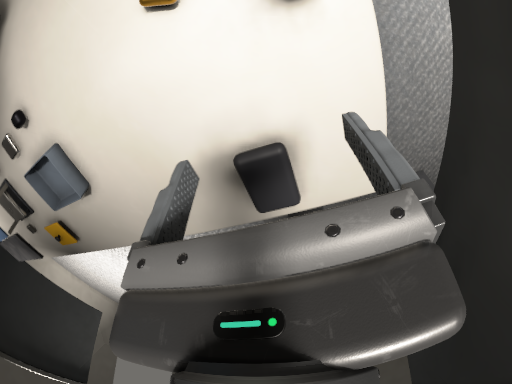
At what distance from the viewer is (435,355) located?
443mm

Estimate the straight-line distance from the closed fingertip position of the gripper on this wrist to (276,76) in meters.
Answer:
0.184

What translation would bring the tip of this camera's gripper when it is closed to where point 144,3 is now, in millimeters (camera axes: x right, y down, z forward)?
(-144, -202, 32)

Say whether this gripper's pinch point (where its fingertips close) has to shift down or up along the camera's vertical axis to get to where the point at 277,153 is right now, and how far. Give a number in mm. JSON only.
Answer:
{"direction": "up", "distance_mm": 28}

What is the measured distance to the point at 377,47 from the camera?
24.0 centimetres

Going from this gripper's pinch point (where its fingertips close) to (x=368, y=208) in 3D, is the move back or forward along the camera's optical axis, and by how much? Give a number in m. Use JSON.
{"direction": "back", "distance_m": 0.089}

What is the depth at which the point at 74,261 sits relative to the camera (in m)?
2.359

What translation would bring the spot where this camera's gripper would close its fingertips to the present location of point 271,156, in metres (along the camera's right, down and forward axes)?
(0.018, -0.024, 0.190)

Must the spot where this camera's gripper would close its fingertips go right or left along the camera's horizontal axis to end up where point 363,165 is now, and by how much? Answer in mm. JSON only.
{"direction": "right", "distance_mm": 55}

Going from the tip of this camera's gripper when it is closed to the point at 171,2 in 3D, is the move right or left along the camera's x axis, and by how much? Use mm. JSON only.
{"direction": "left", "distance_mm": 109}

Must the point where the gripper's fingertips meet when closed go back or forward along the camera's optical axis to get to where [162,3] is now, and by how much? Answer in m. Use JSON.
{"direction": "forward", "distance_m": 0.037}

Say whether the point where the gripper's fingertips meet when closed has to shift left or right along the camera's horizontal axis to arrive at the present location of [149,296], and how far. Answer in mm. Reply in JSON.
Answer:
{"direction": "left", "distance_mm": 42}

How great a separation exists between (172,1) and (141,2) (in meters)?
0.041

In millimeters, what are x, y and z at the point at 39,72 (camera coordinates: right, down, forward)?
(-394, -217, 228)

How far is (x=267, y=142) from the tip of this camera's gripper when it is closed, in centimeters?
21.0

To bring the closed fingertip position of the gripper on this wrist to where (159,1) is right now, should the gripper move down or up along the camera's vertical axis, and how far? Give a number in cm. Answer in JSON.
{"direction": "up", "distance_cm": 20.0}

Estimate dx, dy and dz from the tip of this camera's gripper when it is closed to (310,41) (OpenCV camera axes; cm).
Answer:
(6.6, -16.9, 9.3)

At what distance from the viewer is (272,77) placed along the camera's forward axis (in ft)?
0.927
